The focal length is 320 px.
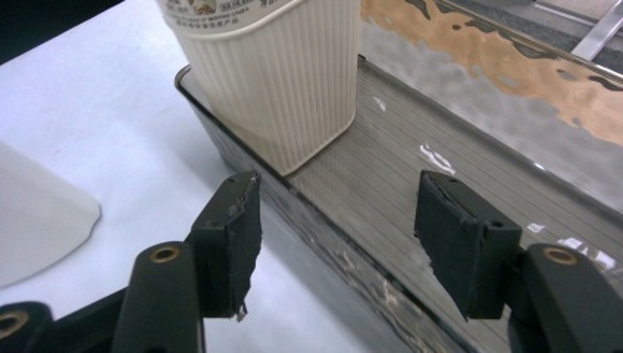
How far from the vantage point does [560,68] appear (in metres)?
0.166

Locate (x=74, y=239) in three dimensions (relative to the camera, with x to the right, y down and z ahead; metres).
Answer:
(-0.154, 0.041, 0.207)

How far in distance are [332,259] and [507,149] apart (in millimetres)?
150

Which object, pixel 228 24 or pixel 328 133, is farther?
pixel 328 133

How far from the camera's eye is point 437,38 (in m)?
0.212

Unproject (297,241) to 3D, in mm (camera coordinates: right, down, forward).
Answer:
(-8, 42, 203)

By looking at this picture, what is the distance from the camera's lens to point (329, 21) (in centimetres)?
15.8

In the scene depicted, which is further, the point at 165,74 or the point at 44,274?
the point at 165,74

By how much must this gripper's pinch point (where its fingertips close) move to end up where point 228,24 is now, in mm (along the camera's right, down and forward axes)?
(-41, -66, 13)

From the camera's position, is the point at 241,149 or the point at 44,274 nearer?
the point at 241,149

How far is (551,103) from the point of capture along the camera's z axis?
0.596 feet

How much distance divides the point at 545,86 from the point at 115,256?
282mm

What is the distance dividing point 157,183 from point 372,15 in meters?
0.204

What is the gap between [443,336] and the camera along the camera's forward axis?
10.7cm

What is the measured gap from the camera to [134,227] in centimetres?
21.8

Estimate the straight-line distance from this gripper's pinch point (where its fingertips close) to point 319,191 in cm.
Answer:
10.5

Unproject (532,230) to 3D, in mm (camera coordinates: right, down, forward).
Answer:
(135, 33, 193)

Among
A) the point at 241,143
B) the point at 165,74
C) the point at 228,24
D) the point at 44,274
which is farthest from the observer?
the point at 165,74

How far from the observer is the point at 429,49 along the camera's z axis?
22.3cm

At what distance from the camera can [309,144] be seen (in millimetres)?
214

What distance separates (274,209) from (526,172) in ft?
0.555

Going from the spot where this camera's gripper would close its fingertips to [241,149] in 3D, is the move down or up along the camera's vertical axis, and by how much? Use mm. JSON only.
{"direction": "up", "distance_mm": 19}

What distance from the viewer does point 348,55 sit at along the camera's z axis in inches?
7.21

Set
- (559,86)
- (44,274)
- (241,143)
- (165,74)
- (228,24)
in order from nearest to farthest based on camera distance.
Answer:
(228,24)
(241,143)
(559,86)
(44,274)
(165,74)

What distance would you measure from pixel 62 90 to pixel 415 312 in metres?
0.348

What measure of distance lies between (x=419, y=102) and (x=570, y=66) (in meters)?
0.099

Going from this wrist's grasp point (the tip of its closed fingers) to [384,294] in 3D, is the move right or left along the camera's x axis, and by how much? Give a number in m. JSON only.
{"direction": "right", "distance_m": 0.021}
